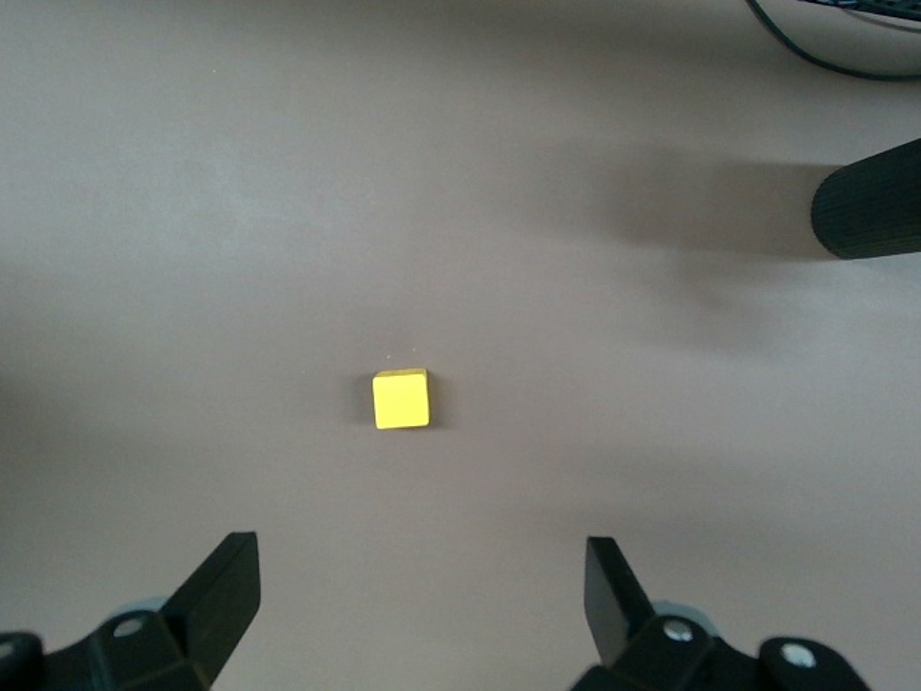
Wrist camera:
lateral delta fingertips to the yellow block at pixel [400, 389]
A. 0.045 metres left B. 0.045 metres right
A
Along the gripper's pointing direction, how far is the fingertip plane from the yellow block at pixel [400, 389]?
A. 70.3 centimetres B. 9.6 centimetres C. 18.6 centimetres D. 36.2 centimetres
D
